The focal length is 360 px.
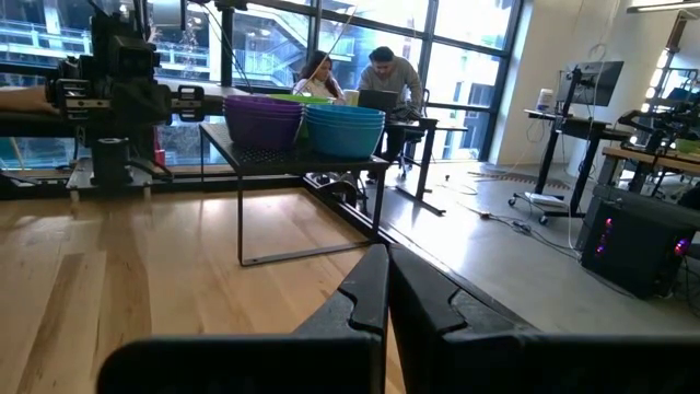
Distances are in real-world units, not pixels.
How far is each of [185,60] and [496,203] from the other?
3.13 metres

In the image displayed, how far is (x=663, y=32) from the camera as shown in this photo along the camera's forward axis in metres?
4.25

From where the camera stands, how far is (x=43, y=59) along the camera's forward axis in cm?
263.0

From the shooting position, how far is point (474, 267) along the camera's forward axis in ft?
7.45

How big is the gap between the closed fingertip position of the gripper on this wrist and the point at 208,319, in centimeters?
31.4

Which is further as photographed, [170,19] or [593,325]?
[593,325]

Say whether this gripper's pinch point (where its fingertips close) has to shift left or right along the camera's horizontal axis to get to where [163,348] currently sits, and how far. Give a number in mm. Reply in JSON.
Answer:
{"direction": "left", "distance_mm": 29}

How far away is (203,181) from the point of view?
2.328 feet

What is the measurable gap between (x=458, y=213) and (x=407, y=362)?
3273 mm

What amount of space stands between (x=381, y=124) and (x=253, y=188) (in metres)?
0.36

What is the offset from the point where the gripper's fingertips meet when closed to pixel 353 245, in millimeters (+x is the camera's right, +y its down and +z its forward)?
(-14, 54, 444)

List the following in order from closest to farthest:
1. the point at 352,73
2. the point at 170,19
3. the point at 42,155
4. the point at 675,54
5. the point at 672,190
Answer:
the point at 170,19 < the point at 42,155 < the point at 672,190 < the point at 352,73 < the point at 675,54

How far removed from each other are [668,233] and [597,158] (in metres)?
1.43

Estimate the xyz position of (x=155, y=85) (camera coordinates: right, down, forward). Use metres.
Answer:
(-0.280, -0.158, 0.492)

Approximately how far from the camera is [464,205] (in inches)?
137.11

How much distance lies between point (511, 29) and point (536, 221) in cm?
263.3

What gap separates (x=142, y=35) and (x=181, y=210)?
283mm

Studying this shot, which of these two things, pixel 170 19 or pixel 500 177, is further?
pixel 500 177

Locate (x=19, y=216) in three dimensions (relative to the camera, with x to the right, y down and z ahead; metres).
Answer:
(-0.497, 0.025, 0.518)

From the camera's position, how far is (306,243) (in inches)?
21.55

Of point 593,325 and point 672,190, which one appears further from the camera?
point 672,190

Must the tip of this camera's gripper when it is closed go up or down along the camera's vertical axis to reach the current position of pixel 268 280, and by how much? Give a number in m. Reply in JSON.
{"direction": "down", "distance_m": 0.082}

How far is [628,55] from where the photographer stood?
14.291ft

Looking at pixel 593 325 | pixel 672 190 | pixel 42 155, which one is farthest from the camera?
pixel 672 190

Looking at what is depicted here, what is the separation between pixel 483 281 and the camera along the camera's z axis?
2120mm

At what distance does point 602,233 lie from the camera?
7.909 ft

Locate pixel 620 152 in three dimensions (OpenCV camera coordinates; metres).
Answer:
(1.863, -0.327, 2.481)
